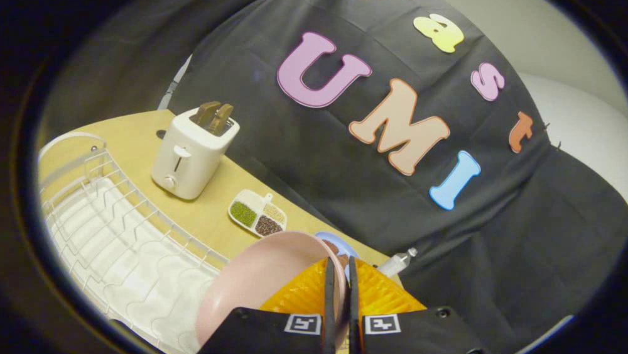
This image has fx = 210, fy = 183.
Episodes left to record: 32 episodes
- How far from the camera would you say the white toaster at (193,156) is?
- 14.0 inches
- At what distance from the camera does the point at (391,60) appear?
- 24.2 inches
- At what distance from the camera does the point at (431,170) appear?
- 29.3 inches
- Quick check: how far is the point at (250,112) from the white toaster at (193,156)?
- 16.9 inches
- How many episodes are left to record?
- 32 episodes
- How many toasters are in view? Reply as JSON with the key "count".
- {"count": 1}
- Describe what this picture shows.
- A gripper holds a pink bowl or dish over a light wooden table with a white toaster and a white dish rack, in front of a black cloth decorated with colourful letters.
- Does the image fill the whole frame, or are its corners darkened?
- The corners are dark, as the view is a rounded fisheye shape.
